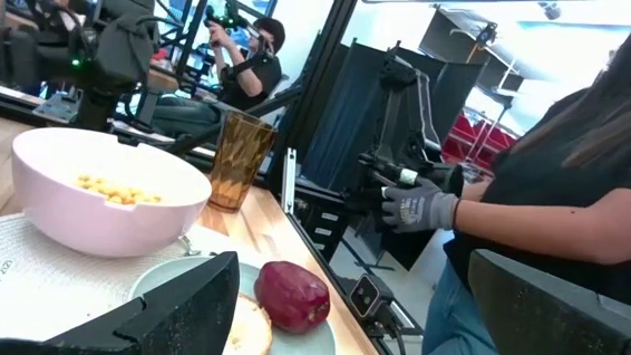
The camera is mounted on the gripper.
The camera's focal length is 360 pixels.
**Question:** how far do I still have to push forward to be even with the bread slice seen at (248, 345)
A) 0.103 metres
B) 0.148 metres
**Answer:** B) 0.148 metres

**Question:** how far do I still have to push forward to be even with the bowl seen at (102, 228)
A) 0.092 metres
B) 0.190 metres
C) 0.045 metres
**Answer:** B) 0.190 metres

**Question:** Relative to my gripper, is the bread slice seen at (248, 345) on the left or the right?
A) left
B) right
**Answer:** A) left

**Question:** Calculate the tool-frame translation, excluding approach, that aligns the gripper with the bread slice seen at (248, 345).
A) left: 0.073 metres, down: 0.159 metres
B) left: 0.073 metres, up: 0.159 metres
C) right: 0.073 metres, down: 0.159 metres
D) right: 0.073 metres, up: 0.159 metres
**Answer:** A) left: 0.073 metres, down: 0.159 metres

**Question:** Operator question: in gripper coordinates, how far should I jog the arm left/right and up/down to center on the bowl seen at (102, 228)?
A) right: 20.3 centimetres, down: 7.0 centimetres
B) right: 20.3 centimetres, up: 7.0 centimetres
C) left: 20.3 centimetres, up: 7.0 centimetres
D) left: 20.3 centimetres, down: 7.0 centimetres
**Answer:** D) left: 20.3 centimetres, down: 7.0 centimetres

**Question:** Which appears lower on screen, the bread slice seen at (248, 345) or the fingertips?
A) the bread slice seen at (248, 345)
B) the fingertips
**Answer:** A) the bread slice seen at (248, 345)

